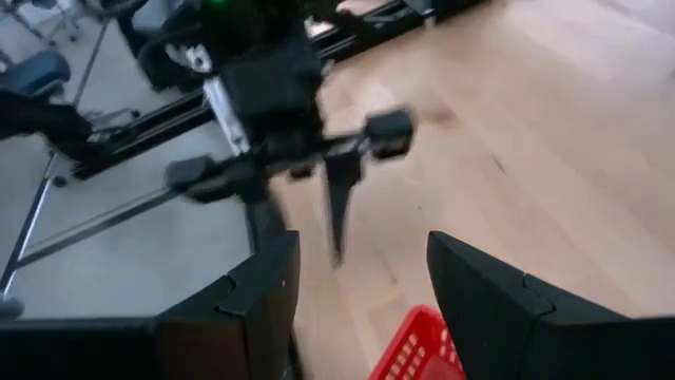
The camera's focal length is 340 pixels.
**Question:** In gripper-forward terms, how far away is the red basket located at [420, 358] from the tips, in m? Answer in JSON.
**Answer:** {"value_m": 0.081}

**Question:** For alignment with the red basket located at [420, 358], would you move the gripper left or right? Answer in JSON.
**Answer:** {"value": "right"}

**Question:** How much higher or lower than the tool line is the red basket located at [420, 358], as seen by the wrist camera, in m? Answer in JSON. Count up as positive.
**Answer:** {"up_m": -0.134}

